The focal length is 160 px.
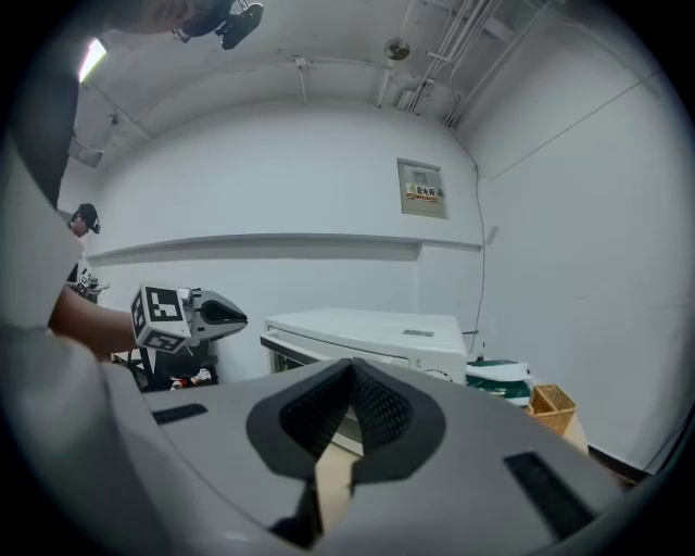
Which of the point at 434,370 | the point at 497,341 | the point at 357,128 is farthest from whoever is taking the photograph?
the point at 357,128

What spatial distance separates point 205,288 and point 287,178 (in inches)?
45.35

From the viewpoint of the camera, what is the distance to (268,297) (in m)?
1.213

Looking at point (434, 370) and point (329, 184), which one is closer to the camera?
point (434, 370)

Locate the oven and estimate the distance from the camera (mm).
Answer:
(374, 332), 268 mm

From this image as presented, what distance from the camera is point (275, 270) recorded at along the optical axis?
1224mm

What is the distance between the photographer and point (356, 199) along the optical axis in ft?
3.879

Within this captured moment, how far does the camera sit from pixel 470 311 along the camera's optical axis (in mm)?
1292

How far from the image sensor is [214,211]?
104.8 cm

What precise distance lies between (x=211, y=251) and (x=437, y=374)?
5.487ft

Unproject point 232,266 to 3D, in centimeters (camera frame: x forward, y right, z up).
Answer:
(118.0, -96.7, 9.5)

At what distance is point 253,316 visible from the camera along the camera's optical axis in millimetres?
1195

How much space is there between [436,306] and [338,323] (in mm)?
1193

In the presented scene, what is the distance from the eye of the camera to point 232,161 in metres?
1.076

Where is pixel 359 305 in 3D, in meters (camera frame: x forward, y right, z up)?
(1.297, 0.078, -0.222)

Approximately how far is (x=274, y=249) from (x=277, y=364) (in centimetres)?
105.1

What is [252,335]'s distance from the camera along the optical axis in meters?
1.189

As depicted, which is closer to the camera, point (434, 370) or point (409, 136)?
point (434, 370)
